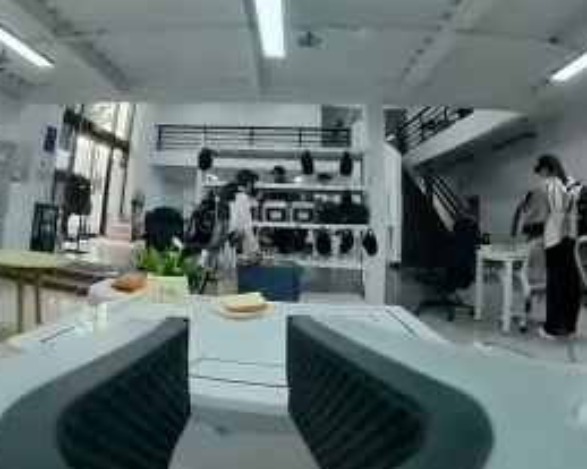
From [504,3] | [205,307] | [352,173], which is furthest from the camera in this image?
[352,173]

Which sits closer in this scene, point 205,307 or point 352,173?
point 205,307

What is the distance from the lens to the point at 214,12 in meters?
2.561

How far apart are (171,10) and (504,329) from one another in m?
4.369

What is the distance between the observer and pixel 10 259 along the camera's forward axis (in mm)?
1473

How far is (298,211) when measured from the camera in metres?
3.832

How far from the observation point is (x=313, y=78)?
4.127 meters

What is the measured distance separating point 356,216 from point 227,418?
11.582 feet

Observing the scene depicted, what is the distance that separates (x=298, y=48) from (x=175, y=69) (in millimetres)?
1612

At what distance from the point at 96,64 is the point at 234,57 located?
170.8 cm

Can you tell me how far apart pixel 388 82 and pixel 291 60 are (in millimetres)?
1427

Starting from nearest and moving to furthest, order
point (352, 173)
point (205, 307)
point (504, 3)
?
point (205, 307), point (504, 3), point (352, 173)

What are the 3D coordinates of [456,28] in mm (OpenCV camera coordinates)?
(1565, -1780, 2656)

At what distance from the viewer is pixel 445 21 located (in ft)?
8.978

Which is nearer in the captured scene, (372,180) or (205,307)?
(205,307)

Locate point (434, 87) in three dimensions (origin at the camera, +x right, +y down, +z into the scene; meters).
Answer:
(1.928, -1.863, 4.178)

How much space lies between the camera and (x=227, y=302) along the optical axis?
882 millimetres

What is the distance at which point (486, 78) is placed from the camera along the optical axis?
3971 millimetres

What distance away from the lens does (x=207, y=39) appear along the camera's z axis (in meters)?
3.062

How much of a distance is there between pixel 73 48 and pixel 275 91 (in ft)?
8.455

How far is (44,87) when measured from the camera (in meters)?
3.886

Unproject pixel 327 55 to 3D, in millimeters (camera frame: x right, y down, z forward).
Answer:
(432, -1972, 3487)

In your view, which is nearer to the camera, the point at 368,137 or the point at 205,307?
the point at 205,307
